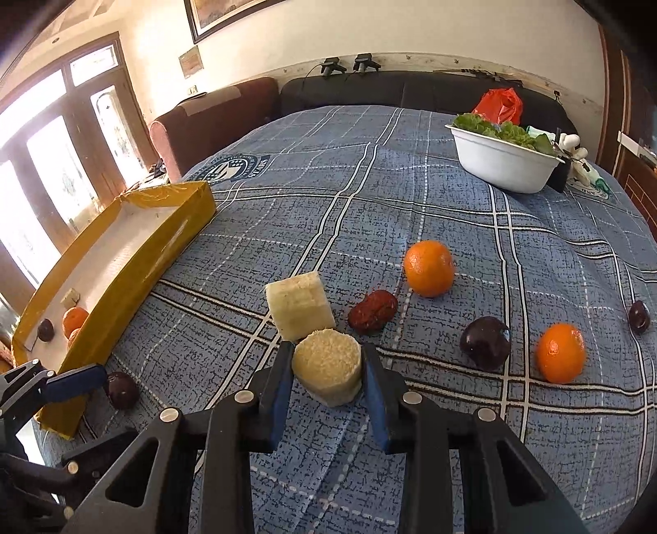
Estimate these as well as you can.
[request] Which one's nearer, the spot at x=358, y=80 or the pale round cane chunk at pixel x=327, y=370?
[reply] It's the pale round cane chunk at pixel x=327, y=370.
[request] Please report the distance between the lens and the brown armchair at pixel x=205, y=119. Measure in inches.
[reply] The brown armchair at pixel x=205, y=119 sits about 42.5 inches away.
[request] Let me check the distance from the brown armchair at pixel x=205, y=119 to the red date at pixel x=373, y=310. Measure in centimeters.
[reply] Best guess: 149.6 centimeters.
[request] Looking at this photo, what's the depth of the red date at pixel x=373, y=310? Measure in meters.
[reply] Maybe 0.138 meters.
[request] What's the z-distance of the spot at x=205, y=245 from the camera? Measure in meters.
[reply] Depth: 0.235 meters.
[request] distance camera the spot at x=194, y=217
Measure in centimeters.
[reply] About 24.2 centimeters.
